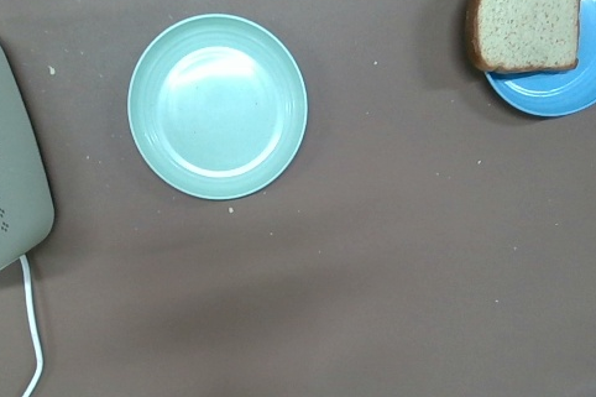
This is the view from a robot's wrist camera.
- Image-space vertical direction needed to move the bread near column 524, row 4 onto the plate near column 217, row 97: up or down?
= down
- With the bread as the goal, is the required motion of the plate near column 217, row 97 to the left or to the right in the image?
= right
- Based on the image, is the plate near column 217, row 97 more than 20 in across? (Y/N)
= N
